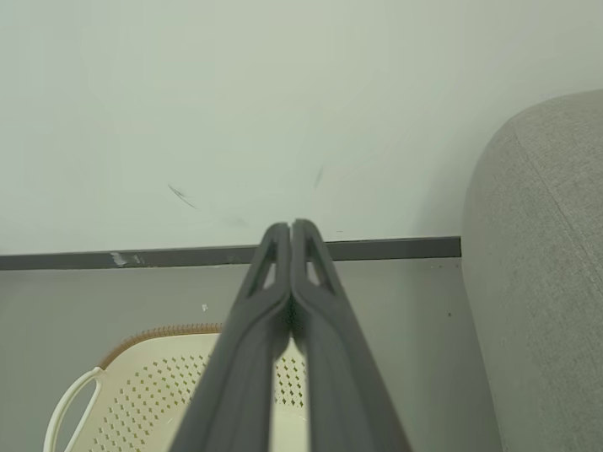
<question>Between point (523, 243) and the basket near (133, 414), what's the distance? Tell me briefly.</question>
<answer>~48.6 cm</answer>
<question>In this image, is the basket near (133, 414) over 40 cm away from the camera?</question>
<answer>yes</answer>
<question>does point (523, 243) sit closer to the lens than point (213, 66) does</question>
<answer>yes</answer>
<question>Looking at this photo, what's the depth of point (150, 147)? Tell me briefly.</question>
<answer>Somewhere near 66.5 cm.</answer>
